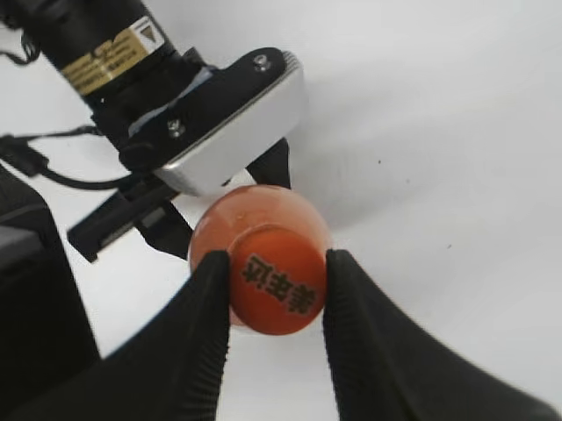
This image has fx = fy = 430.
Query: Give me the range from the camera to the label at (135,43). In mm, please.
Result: 202 millimeters
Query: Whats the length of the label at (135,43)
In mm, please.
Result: 49 millimeters
